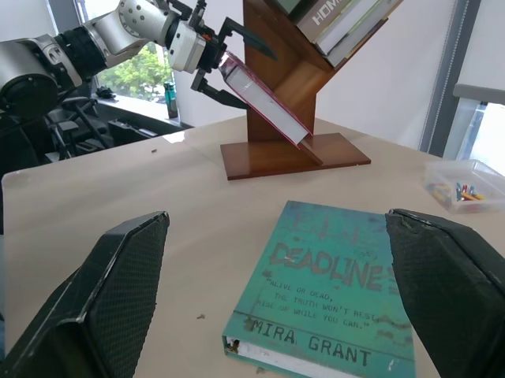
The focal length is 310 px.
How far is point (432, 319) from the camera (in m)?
0.074
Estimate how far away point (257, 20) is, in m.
0.599
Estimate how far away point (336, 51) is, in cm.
48.8
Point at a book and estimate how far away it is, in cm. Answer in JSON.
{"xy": [264, 98], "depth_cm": 41.7}
